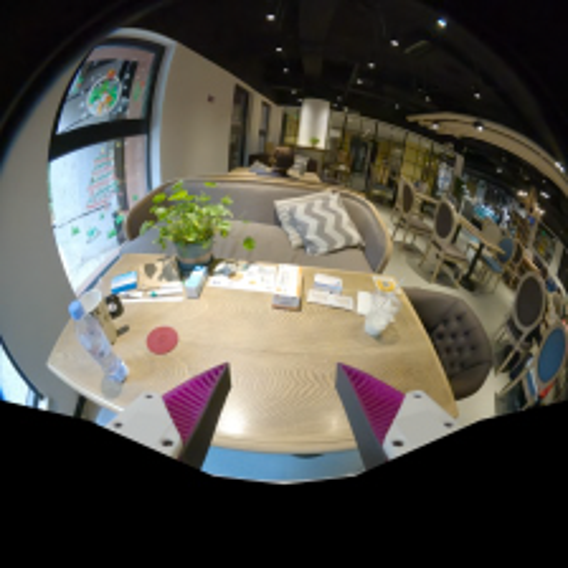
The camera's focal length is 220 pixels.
Prompt: Which is further into the scene, pixel column 140, row 384 or pixel column 277, row 105? Reply in plain English.
Response: The farther one is pixel column 277, row 105.

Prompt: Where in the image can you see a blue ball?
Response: I can't spot any blue ball.

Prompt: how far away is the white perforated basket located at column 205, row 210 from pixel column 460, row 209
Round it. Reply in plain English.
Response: This image doesn't seem to have a white perforated basket in it.

Prompt: How far is the light wooden table located at column 267, row 343 from where the picture was taken? Round it. Reply in plain English.
Response: Roughly 21 inches from the viewpoint.

